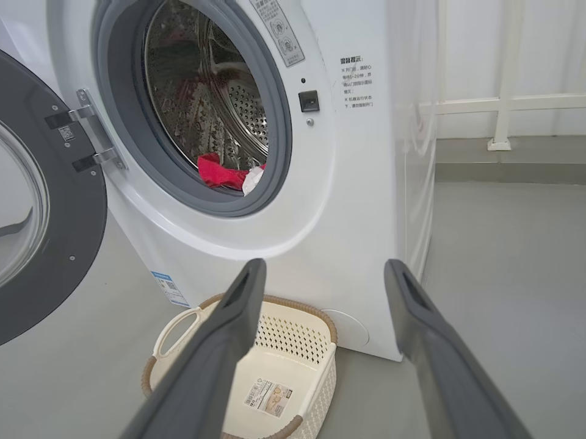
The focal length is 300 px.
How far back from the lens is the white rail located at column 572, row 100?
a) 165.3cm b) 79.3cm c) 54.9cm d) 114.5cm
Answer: b) 79.3cm
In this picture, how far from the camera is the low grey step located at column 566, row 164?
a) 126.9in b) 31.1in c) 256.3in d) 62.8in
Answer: b) 31.1in
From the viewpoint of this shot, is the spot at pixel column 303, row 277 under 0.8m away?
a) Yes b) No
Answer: a) Yes
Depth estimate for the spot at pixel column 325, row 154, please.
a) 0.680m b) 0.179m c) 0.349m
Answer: c) 0.349m
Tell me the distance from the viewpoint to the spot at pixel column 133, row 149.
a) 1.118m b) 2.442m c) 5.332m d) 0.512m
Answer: d) 0.512m
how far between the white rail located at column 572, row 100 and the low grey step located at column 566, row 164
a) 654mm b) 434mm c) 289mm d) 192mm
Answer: d) 192mm
